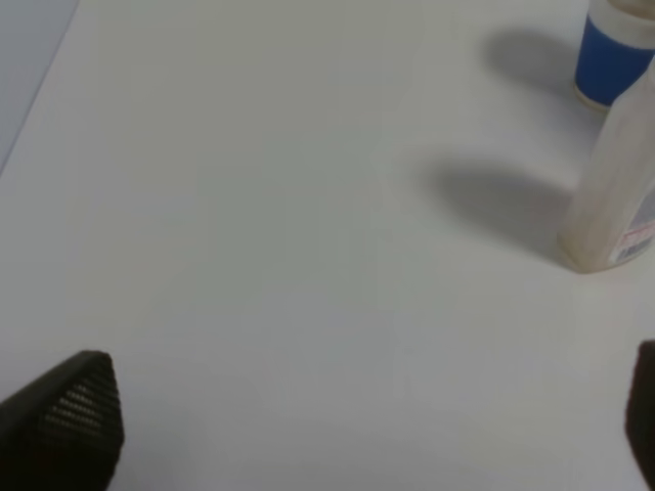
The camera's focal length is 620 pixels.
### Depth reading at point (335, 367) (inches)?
about 14.4 in

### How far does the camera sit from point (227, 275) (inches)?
about 16.0 in

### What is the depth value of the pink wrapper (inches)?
not in frame

